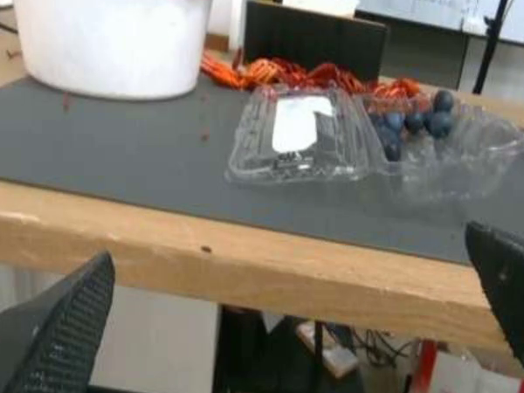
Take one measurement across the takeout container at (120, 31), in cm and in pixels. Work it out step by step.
Real size ≈ 18.5 cm
Opposite edges: (16, 14), (204, 45)
Apparent size = √((204 - 16)² + (45 - 14)²) = 191 px
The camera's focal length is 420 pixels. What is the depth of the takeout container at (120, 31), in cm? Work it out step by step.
Distance = focal length · real size / apparent size = 420 · 18.5 / 191 = 40.7 cm
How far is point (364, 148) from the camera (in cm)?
31.5
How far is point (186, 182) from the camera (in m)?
0.293
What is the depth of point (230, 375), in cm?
119.5
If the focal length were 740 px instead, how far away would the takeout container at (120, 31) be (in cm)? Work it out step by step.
Distance = focal length · real size / apparent size = 740 · 18.5 / 191 = 71.7 cm
